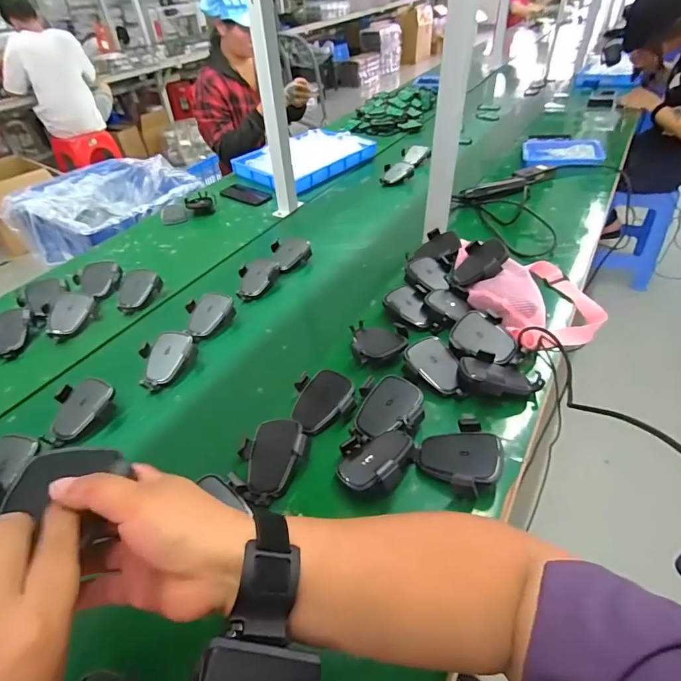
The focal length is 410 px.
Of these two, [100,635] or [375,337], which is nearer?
[100,635]

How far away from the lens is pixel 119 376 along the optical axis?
70.5cm

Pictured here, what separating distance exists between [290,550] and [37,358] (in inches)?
29.68

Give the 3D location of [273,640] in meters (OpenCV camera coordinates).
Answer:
(-0.039, 0.175, 0.237)

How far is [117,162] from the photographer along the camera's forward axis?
5.166 ft

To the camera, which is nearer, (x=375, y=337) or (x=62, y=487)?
(x=62, y=487)

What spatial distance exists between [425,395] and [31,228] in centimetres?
141.3

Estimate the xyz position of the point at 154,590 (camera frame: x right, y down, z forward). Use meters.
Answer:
(-0.122, 0.164, 0.265)

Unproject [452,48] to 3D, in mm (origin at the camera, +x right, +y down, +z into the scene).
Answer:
(198, -517, 738)

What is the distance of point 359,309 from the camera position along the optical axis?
2.672 ft

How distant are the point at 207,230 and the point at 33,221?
2.205 ft

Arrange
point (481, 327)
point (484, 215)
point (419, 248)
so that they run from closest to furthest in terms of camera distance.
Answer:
point (481, 327) < point (419, 248) < point (484, 215)

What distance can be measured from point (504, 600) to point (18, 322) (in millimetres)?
917

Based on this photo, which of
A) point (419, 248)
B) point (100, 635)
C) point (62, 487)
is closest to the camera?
point (62, 487)

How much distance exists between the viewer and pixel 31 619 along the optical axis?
194 mm

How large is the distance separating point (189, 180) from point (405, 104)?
100.6 cm

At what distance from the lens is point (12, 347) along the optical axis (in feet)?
2.513

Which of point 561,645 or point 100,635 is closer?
point 561,645

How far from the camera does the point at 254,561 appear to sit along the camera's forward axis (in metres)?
0.243

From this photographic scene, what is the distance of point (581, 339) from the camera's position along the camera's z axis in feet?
2.350

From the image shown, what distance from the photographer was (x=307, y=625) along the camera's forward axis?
253 mm

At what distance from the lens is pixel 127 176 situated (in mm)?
1573

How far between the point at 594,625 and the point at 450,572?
8.1 cm
